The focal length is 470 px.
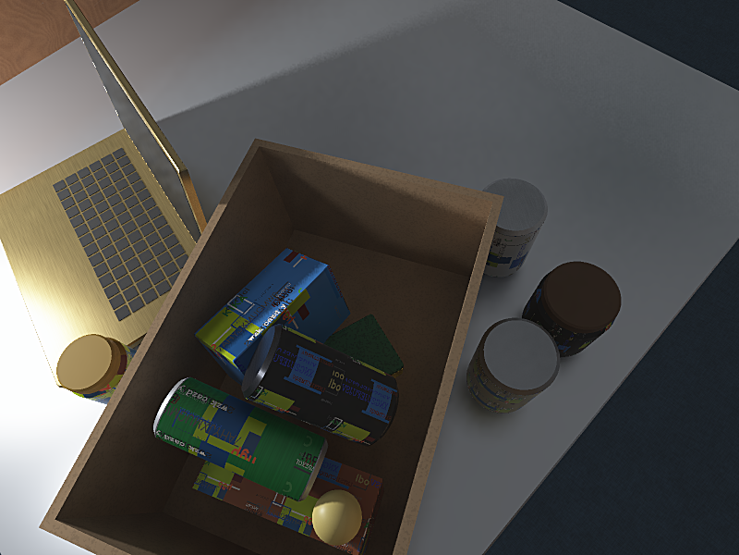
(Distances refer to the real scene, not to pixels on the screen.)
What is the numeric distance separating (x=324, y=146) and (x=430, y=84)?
0.197 metres

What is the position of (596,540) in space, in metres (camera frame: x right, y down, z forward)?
(0.487, 0.564, 1.001)

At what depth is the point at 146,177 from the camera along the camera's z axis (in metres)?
0.678

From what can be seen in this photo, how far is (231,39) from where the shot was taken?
31.86 inches

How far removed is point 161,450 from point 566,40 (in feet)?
2.666

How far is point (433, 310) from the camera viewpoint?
56.9cm

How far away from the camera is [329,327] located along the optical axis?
1.592 ft

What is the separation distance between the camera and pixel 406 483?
0.490 metres

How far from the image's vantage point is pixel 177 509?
0.496 m

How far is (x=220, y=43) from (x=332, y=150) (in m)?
0.318

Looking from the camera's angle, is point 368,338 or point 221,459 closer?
point 221,459

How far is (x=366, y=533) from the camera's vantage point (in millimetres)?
388

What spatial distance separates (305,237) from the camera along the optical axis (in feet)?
2.054

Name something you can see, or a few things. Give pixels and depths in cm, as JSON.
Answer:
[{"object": "can", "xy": [241, 437], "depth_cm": 36.3}, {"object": "jar", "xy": [575, 305], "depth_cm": 46.3}, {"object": "ball", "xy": [336, 517], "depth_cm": 35.7}]

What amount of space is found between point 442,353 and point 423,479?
0.220 metres

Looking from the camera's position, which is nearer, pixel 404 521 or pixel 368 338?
pixel 404 521

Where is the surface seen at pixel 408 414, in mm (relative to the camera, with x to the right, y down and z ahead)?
(44, 153, 519)

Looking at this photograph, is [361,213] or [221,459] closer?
[221,459]
